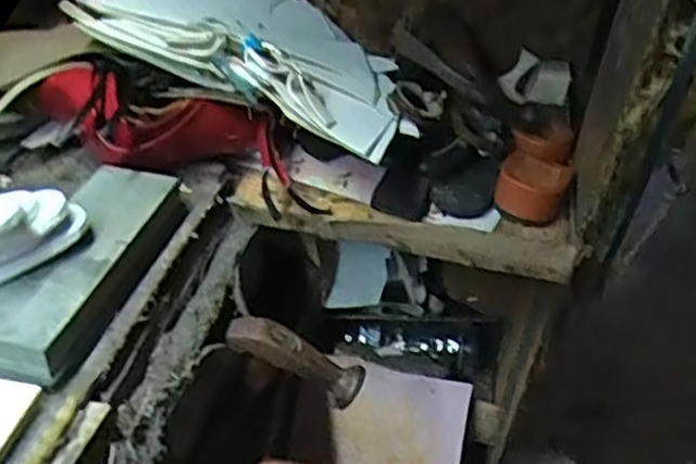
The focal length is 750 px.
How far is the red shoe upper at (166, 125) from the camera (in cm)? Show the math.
Edges: (36, 98), (285, 167)
Physical size ≈ 20.4 cm
Size in the image = √((285 - 36)² + (167 - 98)²) = 258 px
Distance from the camera = focal length · physical size / size in the image = 750 · 20.4 / 258 = 59.3 cm
